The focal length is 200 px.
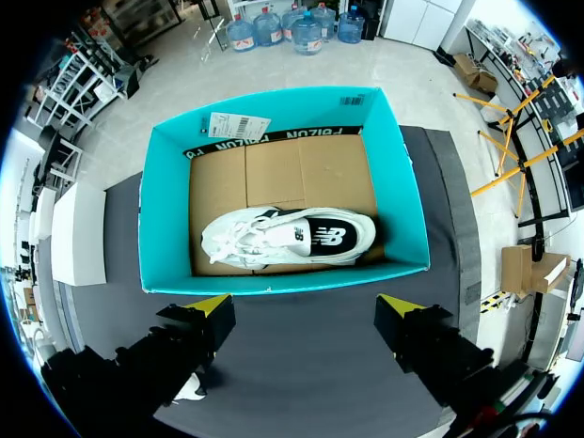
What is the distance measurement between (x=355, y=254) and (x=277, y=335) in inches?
8.86

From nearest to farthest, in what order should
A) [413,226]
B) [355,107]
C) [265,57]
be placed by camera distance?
[413,226]
[355,107]
[265,57]

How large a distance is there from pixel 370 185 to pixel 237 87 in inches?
65.14

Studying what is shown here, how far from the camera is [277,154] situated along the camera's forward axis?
1.307ft

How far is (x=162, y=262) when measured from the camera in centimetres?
27.9

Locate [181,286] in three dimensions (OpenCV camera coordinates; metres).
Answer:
(-0.166, 0.097, 0.248)

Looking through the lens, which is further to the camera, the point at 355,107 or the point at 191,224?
the point at 191,224

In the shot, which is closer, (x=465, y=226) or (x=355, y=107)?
(x=355, y=107)

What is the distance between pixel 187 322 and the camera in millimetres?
64

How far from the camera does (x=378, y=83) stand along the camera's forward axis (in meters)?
1.333

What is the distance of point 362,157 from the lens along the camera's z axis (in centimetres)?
38.1

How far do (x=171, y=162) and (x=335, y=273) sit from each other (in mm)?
367

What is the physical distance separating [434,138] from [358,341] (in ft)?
1.721

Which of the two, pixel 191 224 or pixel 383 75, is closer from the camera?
pixel 191 224

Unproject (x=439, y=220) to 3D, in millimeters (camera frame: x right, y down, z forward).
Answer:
(327, 0, 351)

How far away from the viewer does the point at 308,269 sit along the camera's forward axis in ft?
1.154

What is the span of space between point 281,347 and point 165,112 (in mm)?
2164

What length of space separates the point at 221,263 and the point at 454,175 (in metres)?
0.584

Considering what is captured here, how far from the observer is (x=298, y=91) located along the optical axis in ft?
0.850

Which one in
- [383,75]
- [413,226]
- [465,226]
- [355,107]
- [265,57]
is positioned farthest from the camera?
[265,57]

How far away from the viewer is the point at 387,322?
8.1 centimetres

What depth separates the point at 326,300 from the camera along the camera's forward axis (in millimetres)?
346

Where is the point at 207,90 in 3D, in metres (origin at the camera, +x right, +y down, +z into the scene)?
(-0.821, -1.214, 1.460)
